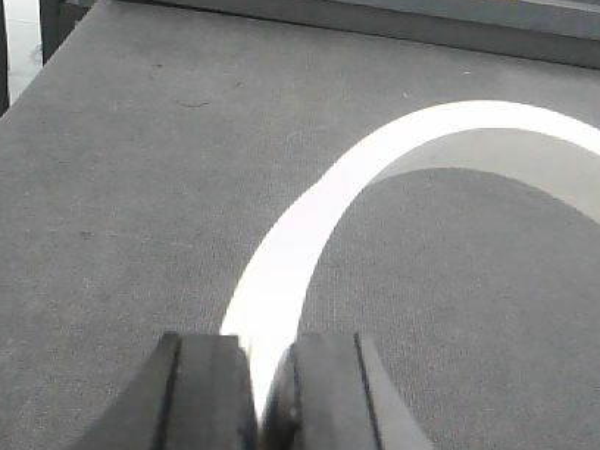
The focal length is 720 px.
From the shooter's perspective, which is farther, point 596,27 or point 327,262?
point 596,27

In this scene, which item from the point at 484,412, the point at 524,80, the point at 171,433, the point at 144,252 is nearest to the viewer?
the point at 171,433

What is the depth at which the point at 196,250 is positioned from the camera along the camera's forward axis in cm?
56.9

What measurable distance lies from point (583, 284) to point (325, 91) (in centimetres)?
35.3

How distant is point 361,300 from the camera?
55.1 cm

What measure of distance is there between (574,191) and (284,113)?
0.604 meters

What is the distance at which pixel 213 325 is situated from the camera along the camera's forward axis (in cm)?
48.9

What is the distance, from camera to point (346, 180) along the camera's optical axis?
163 mm

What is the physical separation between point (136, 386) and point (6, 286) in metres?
0.456

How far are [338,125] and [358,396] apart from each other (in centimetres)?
69.0

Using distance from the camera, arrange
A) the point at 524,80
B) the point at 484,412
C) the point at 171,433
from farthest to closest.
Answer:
the point at 524,80 → the point at 484,412 → the point at 171,433

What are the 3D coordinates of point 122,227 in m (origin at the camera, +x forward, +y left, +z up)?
(0.577, 0.142, -0.002)

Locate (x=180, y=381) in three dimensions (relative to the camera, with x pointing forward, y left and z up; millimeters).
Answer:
(92, 15, -19)

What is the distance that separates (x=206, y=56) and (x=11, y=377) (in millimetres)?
510

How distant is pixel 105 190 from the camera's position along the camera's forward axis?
61.3 cm

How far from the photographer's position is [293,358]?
0.099m

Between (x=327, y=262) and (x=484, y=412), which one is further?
(x=327, y=262)

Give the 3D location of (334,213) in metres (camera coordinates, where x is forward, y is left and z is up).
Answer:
(0.161, -0.007, 0.002)

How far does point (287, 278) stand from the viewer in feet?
0.446

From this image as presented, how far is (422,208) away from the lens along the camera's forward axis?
0.663 meters

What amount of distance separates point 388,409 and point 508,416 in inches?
16.66

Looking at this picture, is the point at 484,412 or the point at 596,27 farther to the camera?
the point at 596,27

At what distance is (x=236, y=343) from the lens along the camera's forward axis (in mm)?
101
